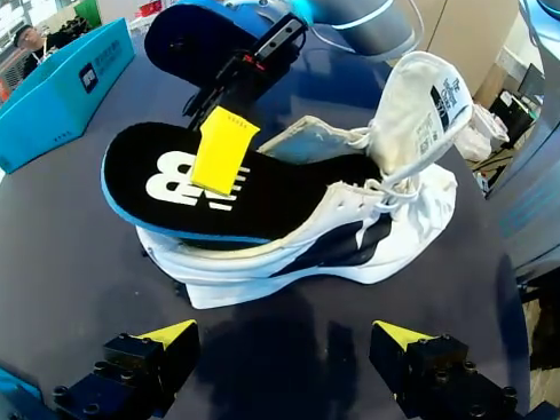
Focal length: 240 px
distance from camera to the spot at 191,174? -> 4.3 in.
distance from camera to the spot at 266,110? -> 12.9 in.
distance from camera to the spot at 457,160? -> 12.0 in.
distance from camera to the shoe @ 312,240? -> 5.3 in.
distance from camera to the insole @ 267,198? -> 5.2 in.
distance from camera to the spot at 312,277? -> 8.2 in.
